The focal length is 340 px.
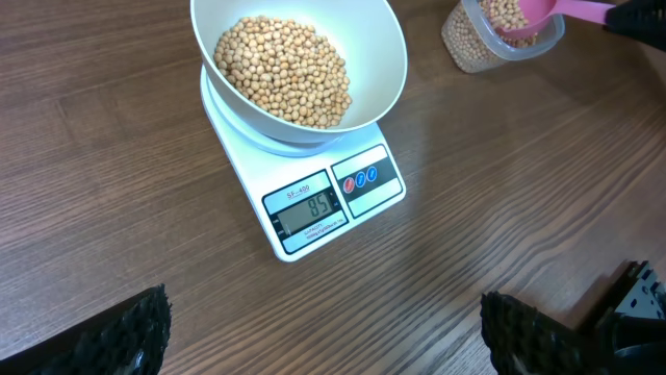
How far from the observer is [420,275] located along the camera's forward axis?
0.348 metres

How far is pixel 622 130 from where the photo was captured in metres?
0.569

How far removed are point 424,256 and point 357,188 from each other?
0.107m

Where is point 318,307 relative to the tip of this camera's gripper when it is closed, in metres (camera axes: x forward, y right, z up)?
(0.205, -0.012, -0.072)

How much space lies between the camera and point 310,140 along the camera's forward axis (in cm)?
25.1

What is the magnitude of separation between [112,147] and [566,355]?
31.1 cm

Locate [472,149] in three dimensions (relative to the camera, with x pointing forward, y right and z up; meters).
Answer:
(0.422, 0.175, 0.049)

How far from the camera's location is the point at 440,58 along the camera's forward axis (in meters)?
0.443

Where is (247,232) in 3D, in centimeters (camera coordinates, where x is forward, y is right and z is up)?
(29.3, -7.5, -3.8)

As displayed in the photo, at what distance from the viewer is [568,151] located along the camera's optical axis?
1.631 feet

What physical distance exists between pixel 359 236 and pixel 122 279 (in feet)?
0.663

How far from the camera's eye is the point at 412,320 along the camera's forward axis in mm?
332

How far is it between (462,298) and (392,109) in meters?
0.222

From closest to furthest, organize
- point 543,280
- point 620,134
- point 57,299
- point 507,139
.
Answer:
1. point 57,299
2. point 543,280
3. point 507,139
4. point 620,134

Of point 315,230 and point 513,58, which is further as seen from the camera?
point 513,58

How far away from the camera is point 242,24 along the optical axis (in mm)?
288

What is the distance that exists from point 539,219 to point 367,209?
0.260 meters

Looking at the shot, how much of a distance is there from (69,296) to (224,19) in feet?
0.783

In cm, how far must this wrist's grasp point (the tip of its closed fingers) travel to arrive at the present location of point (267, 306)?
20.7

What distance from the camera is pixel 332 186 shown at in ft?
1.030

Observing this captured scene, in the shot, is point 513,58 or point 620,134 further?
point 620,134

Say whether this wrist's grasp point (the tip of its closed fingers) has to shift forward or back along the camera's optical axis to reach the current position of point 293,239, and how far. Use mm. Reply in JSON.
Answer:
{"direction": "forward", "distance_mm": 195}

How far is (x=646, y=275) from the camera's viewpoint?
1.495 ft

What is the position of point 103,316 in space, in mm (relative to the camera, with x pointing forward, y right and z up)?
(73, -50, -28)

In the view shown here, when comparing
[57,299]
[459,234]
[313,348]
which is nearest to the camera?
[57,299]

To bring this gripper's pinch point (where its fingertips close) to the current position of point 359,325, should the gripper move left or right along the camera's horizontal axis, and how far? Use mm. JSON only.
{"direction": "right", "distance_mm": 25}
